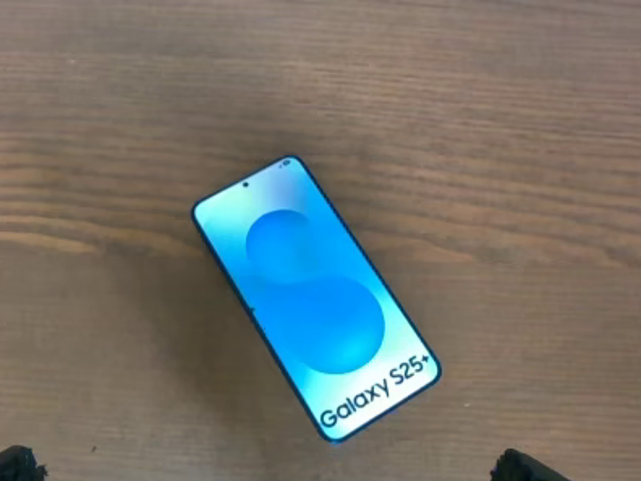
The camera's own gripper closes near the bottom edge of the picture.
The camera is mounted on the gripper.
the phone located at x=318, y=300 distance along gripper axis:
19.2 centimetres
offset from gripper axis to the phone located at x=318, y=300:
2.8 centimetres right, then 6.2 centimetres down
